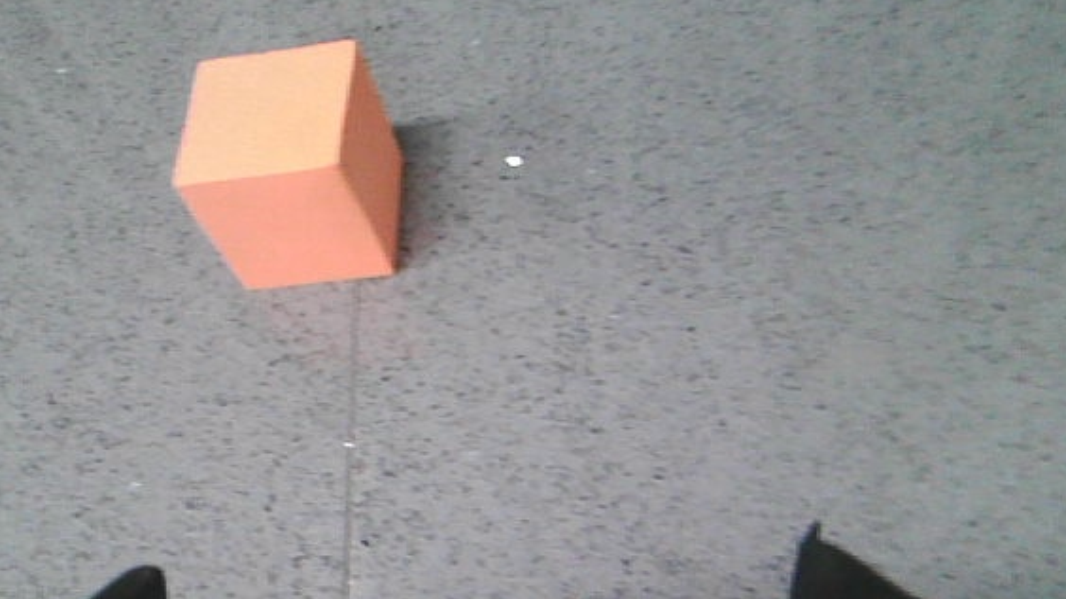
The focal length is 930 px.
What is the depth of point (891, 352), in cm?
30.2
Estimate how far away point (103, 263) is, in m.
0.392
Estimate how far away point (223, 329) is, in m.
0.362
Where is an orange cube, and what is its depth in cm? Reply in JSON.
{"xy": [290, 154], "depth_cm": 31.5}
